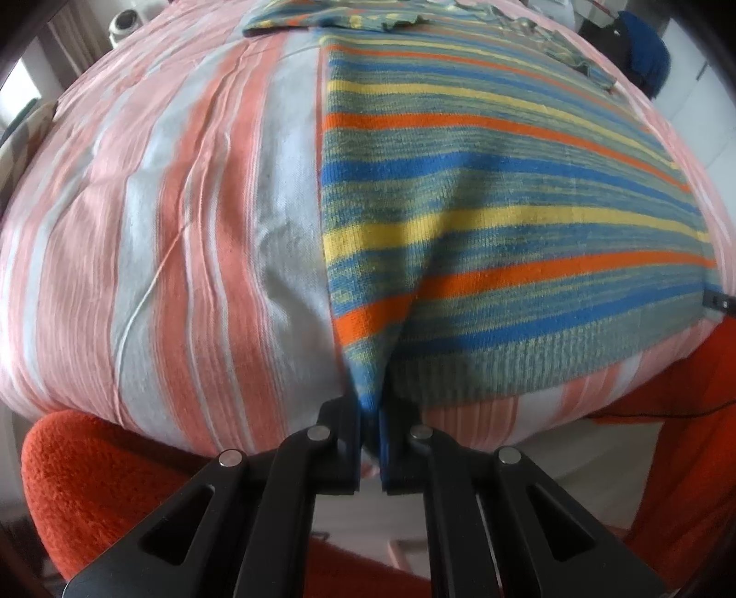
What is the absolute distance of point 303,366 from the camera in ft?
0.33

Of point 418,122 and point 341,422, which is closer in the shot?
point 341,422

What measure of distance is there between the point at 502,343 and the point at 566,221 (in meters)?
0.07

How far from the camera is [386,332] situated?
3.63 inches

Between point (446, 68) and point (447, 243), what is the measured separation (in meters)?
0.13

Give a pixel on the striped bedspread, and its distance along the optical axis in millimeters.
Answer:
[174,221], 101 millimeters

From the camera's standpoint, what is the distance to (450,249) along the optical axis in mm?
102

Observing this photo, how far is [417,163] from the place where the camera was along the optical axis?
10.5 cm

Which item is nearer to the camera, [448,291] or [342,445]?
[342,445]

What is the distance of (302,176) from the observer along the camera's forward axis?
107 mm

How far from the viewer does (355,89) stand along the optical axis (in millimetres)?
113

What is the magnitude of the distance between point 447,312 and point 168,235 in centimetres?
12.1

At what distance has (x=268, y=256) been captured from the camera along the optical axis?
101 millimetres

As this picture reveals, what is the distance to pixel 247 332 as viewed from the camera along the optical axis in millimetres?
98

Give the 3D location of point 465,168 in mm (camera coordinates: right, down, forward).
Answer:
(42, -57, 104)

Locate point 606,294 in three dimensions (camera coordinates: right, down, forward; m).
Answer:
(0.118, -0.006, 0.102)

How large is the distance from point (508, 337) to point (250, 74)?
21.3 cm
